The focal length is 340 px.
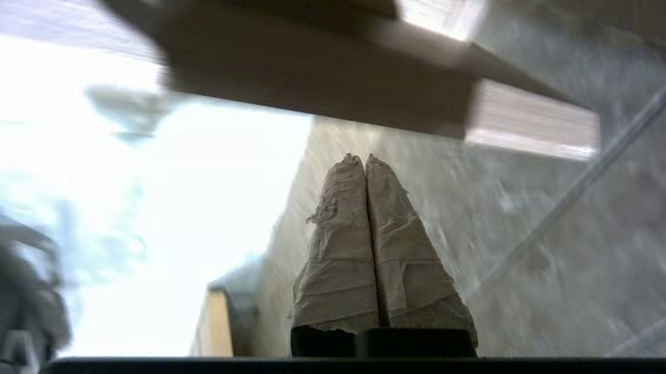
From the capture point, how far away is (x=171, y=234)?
29.48 inches

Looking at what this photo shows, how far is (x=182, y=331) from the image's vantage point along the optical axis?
0.963 meters

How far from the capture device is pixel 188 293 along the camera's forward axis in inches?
35.35

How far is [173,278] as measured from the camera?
0.838 metres

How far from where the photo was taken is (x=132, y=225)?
68.7 centimetres

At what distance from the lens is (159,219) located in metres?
0.706

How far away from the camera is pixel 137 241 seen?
721mm

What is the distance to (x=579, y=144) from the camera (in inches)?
9.34
